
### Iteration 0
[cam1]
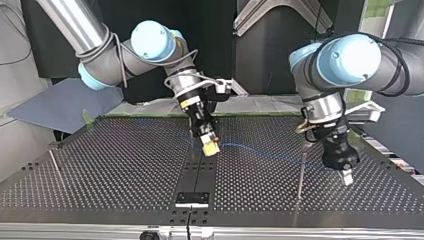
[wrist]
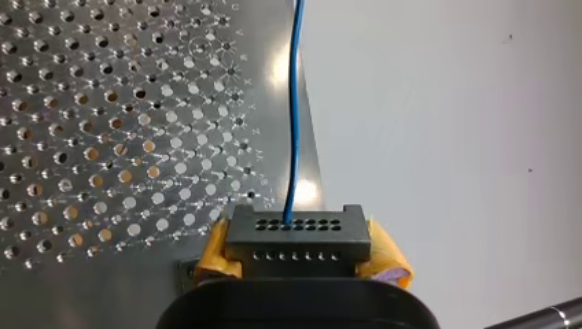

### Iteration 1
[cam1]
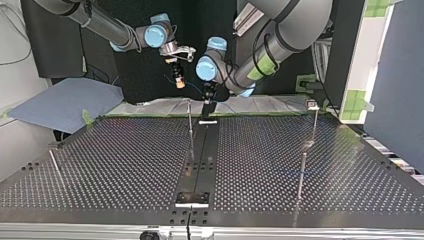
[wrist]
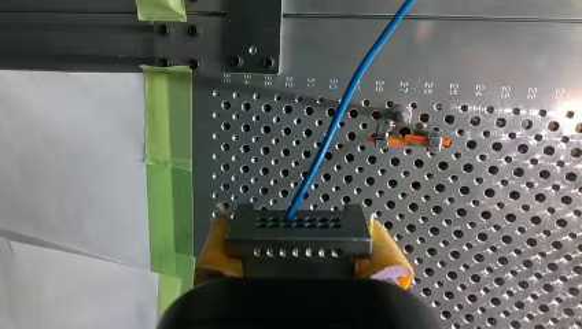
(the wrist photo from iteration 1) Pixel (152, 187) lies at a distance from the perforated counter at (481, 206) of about 12.4 inches.
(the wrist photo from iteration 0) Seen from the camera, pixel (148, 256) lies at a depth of 12.2 inches.
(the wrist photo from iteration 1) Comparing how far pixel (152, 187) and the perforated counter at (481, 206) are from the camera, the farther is pixel (152, 187).
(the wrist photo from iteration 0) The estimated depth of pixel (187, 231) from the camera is 12.5 inches.
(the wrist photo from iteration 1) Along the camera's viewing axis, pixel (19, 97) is 17.4 inches out.
